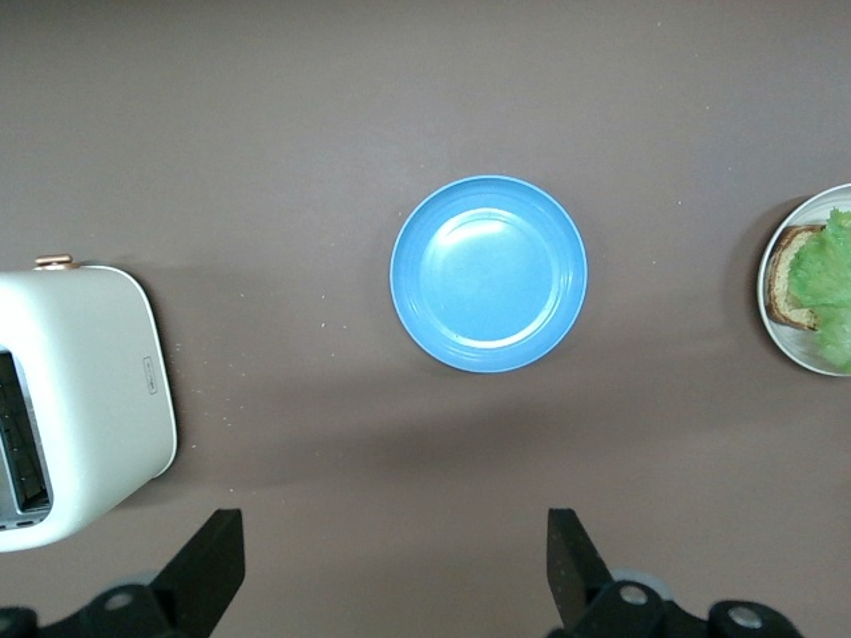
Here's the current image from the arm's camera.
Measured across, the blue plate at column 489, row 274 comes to 200 mm.
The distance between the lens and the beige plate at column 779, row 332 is 538 mm.
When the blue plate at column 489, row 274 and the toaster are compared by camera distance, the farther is the blue plate.
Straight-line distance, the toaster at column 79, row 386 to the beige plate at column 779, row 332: 664 mm.
